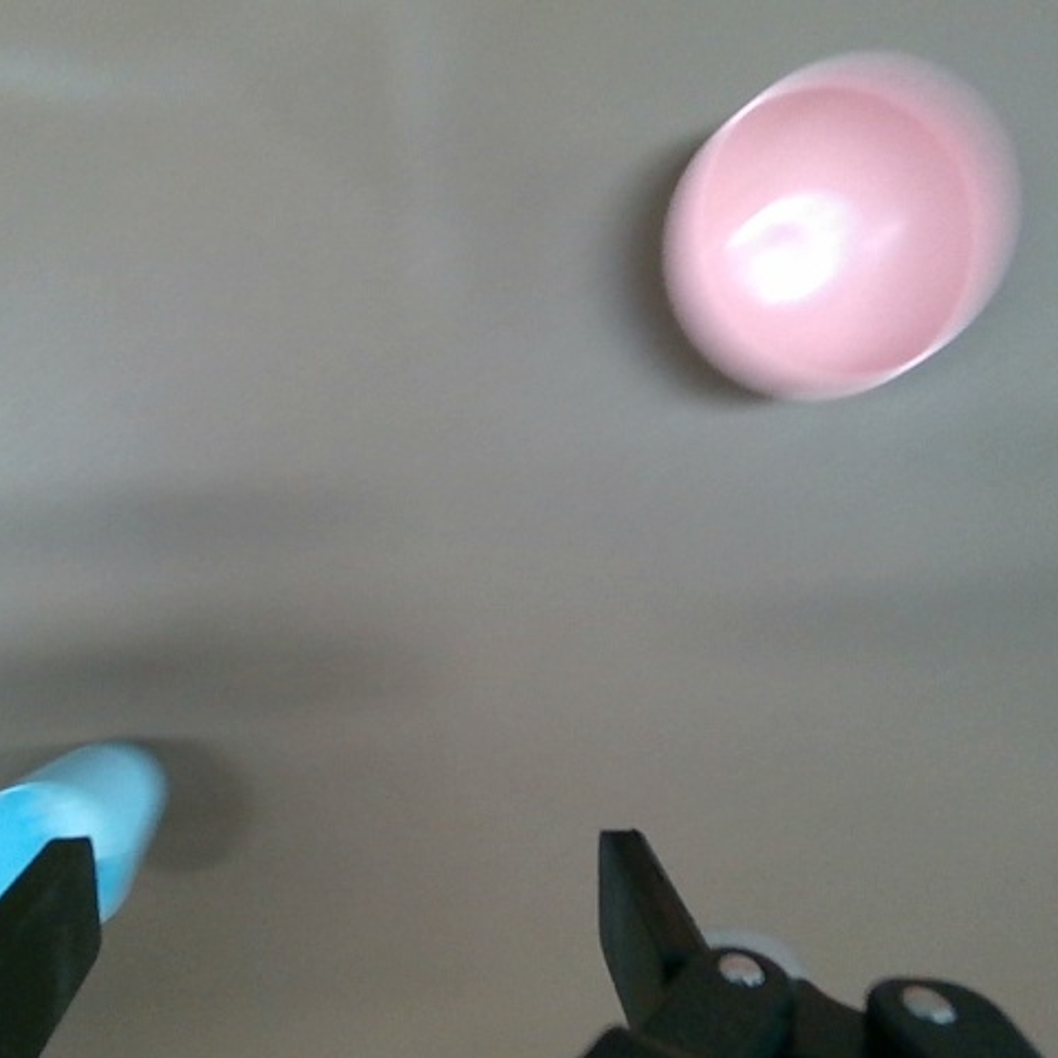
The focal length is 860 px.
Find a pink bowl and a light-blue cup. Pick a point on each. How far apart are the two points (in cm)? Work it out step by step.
Pink bowl: at (840, 232), depth ≈ 40.4 cm
Light-blue cup: at (102, 792), depth ≈ 40.4 cm
Gap in the image plane ≈ 44.2 cm
Depth gap = 40.4 − 40.4 = 0.0 cm
Straight-line distance = √(gap in the image plane² + depth gap²) = √(44.2² + 0.0²) = 44.2 cm
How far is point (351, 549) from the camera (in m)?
0.451
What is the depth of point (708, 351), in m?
0.420
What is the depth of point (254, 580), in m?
0.456
